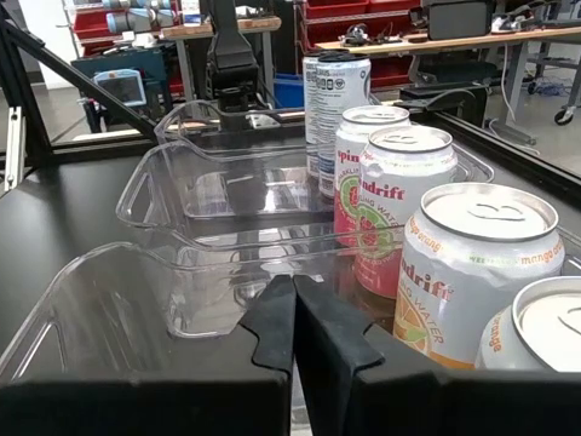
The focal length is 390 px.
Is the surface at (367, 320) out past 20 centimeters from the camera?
nope
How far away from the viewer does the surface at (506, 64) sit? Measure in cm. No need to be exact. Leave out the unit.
311
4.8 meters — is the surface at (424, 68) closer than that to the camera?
yep
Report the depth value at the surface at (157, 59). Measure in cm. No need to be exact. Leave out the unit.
230
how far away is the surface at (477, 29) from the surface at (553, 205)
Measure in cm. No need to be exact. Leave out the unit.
238
